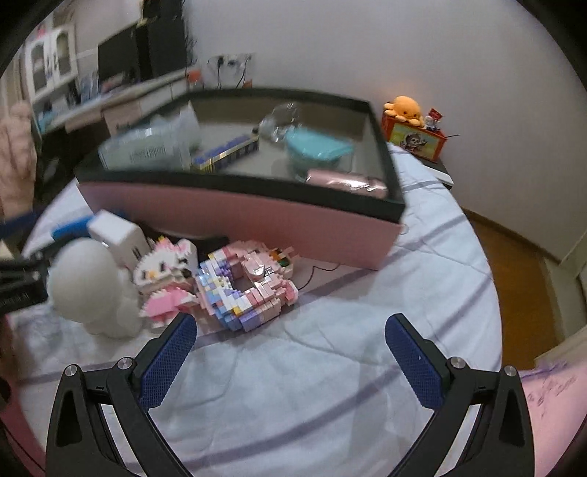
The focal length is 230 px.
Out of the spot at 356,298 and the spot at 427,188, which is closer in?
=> the spot at 356,298
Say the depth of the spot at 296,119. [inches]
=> 8.8 in
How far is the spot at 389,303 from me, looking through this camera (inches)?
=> 5.3 in
